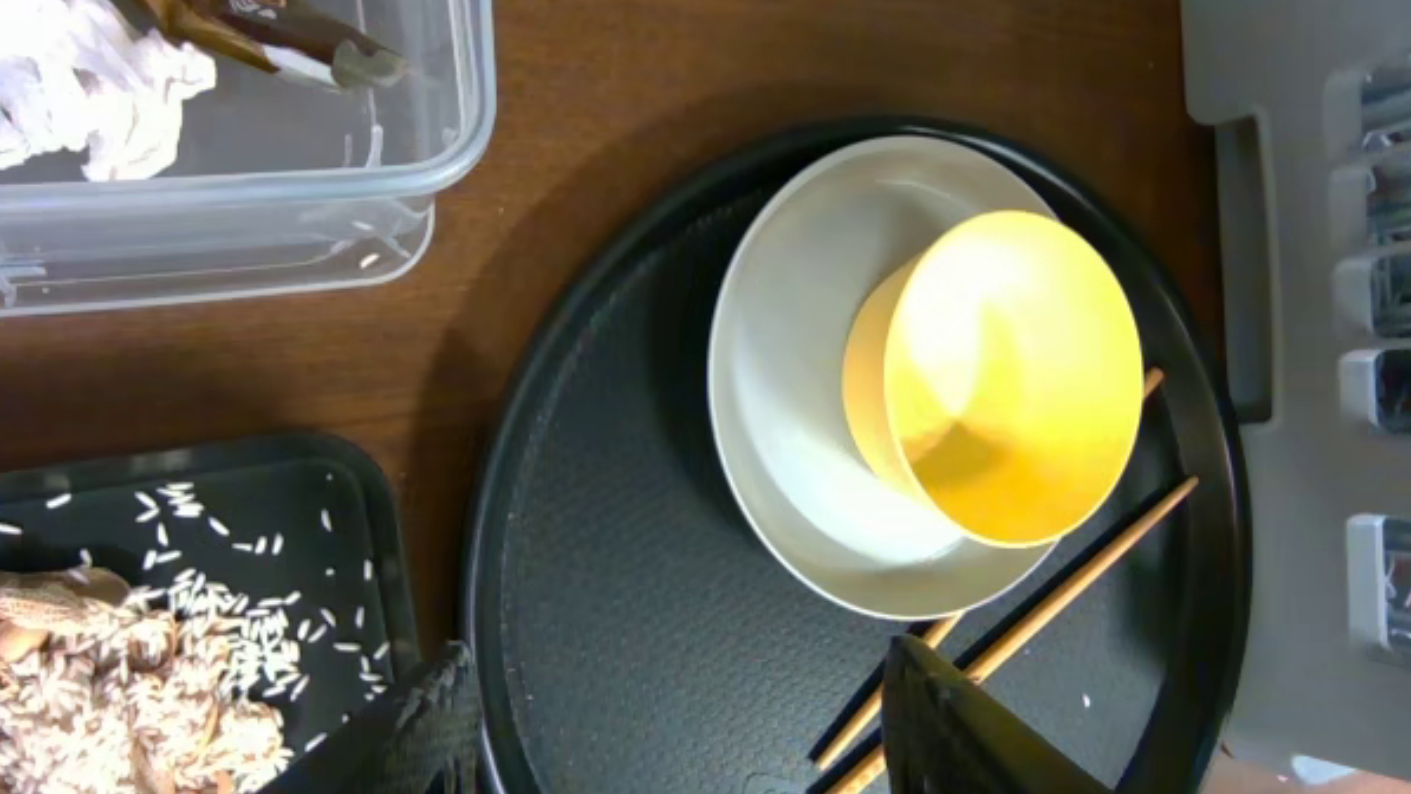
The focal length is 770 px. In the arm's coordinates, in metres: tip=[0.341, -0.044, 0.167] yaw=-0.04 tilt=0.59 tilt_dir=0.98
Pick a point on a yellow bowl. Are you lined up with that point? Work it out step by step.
Yellow bowl: at (993, 360)
Going straight down, the gripper lands at: (511, 525)
Gap right in the picture ~ 0.200 m
Gap up in the picture ~ 0.066 m
Picture right, in the arm's axes = (cos(yaw), sin(yaw)) = (cos(-0.04), sin(-0.04)) = (0.999, -0.040)
Picture up, in the arm's axes = (-sin(yaw), cos(yaw)) = (0.040, 0.999)
Move = gap right * picture right + gap up * picture up = 0.200 * (0.999, -0.040) + 0.066 * (0.040, 0.999) = (0.202, 0.058) m
New position = tip + move = (0.341, -0.044) + (0.202, 0.058) = (0.543, 0.014) m
Distance to move = sqrt(0.202**2 + 0.058**2) = 0.210 m
Lined up (within 0.02 m)? 0.210 >= 0.02, so no
